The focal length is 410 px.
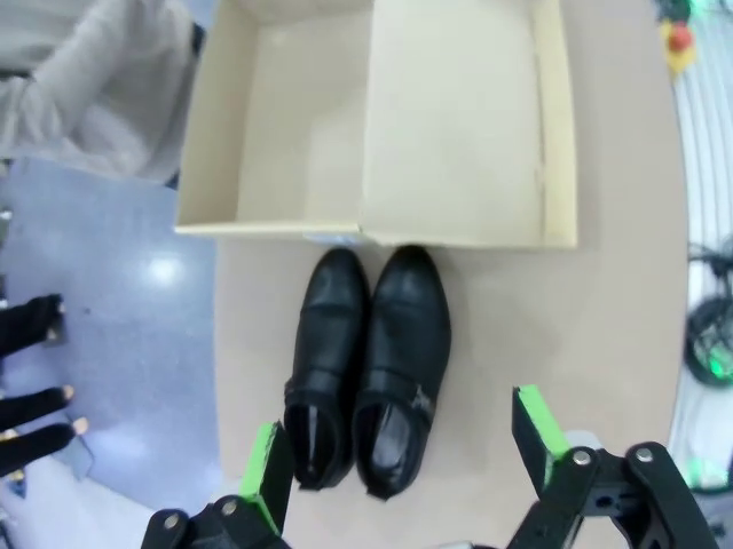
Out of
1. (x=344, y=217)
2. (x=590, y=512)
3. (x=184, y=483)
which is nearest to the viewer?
(x=590, y=512)

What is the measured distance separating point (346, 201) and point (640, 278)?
0.358m

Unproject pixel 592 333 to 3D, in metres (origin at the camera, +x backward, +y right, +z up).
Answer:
(-0.420, 0.244, -0.041)

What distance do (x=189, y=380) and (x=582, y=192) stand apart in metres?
1.595

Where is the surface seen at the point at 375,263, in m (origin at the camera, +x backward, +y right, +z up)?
(-0.481, 0.000, 0.039)

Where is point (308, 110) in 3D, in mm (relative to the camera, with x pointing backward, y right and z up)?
(-497, -86, 243)

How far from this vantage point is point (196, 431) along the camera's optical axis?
157.5cm

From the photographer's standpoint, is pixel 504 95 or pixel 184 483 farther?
pixel 184 483

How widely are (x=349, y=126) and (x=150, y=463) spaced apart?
1865mm

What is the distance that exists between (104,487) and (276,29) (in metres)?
2.343

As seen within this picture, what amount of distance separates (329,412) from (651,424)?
377 millimetres

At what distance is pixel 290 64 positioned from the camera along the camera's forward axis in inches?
19.84

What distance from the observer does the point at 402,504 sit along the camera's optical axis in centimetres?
48.5

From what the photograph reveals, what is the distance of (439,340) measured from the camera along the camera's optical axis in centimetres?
43.7

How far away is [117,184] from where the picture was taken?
1668mm

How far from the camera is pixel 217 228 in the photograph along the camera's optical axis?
399 millimetres

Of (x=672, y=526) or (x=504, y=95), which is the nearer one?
(x=672, y=526)

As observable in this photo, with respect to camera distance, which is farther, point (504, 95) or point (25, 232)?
point (25, 232)

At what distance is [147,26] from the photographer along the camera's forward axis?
41.2 cm

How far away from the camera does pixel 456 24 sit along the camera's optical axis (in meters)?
0.389

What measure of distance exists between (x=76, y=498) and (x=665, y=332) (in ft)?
9.464

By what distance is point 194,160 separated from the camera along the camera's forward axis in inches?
16.91

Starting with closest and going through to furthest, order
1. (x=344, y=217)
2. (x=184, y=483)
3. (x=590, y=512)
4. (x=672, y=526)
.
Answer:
(x=672, y=526) → (x=590, y=512) → (x=344, y=217) → (x=184, y=483)
